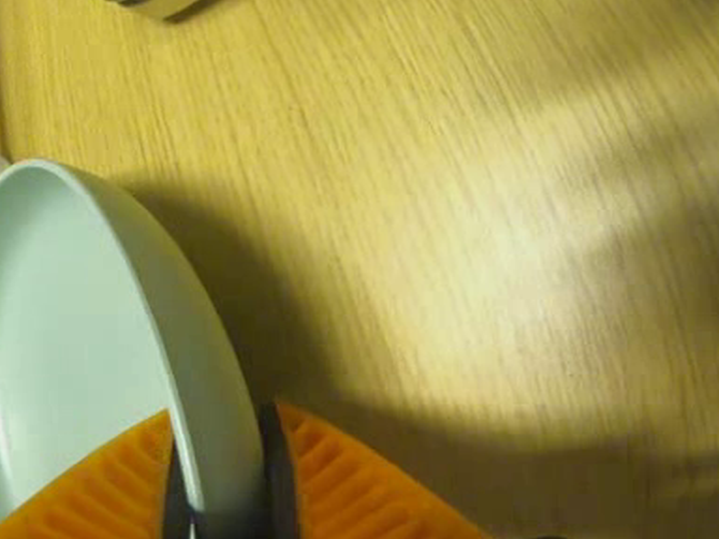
How far off is the spot at [686, 203] from whoever took this picture?
It's 122mm away.
From where this photo was taken, how far away is the spot at [641, 116]?
Its depth is about 127mm.
Give me the range from the camera to the spot at [4, 64].
246mm, roughly.
Need depth of the spot at [446, 401] from the camera.
About 145mm.
Compute the depth of the spot at [654, 289] in camera coordinates.
Close to 125mm.
What's the camera's distance to the spot at [431, 253]?
I'd estimate 149mm.
